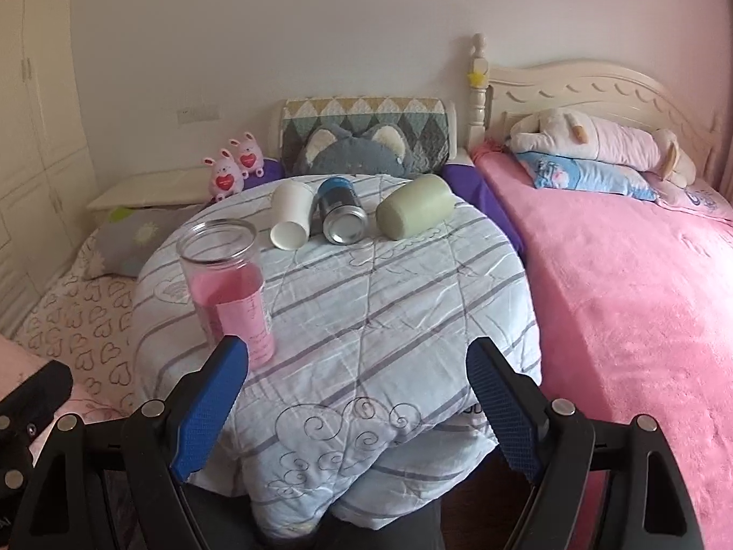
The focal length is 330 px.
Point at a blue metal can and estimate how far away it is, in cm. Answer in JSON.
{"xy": [345, 219], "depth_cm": 45.0}
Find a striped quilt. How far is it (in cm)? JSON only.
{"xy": [363, 421], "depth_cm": 25.5}
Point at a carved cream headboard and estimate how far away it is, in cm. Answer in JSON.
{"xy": [608, 91], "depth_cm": 106.7}
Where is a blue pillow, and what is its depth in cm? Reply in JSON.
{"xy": [548, 171], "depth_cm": 100.8}
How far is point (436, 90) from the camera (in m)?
1.268
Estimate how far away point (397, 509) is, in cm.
28.0
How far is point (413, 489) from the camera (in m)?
0.283
